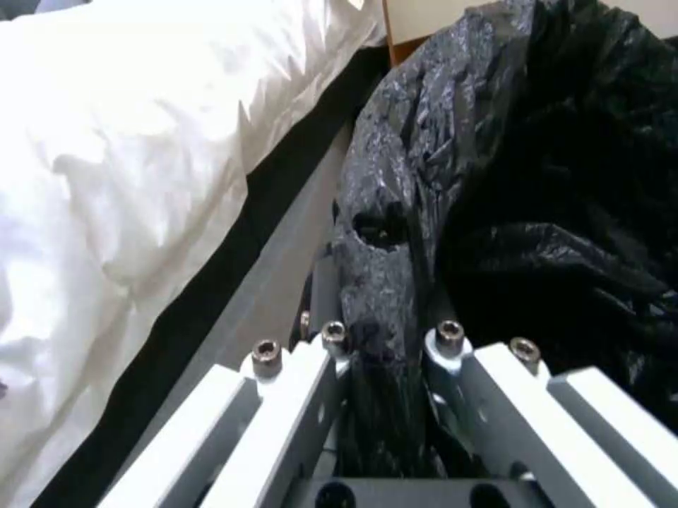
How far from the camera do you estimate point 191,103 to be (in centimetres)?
43.4

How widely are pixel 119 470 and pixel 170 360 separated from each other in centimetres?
10.9

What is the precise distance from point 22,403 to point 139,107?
24.5 centimetres

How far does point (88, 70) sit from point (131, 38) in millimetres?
64

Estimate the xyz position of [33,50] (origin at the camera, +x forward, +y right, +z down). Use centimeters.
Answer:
(32.6, -29.0, -14.4)

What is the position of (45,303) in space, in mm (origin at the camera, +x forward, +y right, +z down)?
(313, -268, 35)

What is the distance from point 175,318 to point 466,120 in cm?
44.9

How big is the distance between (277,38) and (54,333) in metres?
0.47

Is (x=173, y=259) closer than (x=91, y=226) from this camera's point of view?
No

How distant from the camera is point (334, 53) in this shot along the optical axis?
2.687ft

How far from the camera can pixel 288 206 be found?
0.73 metres

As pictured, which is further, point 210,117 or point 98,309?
point 210,117

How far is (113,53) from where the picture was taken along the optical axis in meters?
0.38

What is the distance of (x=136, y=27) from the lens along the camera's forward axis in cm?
40.5

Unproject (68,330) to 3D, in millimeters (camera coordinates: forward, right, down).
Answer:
(327, -259, 57)

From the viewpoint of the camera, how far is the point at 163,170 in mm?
403

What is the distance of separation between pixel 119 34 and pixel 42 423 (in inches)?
12.38

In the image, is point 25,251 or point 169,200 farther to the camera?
point 169,200

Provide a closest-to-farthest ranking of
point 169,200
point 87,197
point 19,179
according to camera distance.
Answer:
point 19,179 → point 87,197 → point 169,200

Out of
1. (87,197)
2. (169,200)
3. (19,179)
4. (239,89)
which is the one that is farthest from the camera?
(239,89)

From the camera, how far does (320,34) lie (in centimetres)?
74.4

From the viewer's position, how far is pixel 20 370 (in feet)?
0.98

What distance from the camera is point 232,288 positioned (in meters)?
0.57
